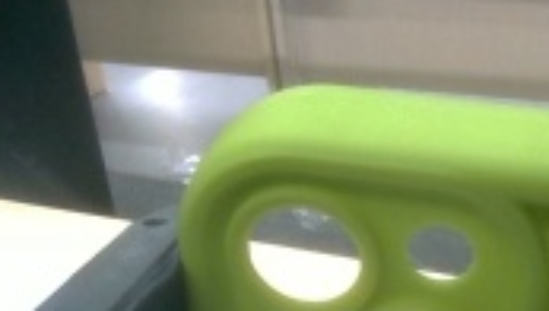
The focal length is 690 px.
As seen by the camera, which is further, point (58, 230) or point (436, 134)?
point (58, 230)

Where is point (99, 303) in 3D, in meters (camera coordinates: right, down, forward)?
(-0.017, 0.015, 0.075)

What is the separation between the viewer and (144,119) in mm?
2636

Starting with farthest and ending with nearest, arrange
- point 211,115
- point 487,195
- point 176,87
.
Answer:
point 176,87 → point 211,115 → point 487,195

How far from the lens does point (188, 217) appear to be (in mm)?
81

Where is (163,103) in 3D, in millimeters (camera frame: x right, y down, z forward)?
(-403, -195, 2774)

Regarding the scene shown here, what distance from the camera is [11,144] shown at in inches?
64.37

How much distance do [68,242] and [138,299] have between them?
50.0cm

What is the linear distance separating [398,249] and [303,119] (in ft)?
0.06

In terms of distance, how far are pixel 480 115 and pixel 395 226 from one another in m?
0.02

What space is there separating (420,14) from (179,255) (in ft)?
5.32

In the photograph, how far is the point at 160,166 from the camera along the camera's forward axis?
2.26 metres

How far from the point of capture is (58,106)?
155.2cm

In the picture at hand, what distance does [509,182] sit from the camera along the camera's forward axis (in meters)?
0.07

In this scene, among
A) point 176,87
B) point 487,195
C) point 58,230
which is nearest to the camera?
point 487,195

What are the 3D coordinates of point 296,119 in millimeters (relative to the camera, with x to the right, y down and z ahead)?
(3, -4, 77)

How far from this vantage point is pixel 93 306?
2.95 inches

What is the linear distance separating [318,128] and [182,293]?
2.7 centimetres

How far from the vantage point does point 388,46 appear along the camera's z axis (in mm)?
1703

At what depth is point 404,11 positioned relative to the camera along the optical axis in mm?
1641

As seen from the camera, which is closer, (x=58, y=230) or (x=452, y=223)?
(x=452, y=223)

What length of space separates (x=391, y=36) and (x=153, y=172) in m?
0.90

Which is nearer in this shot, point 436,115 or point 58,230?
point 436,115
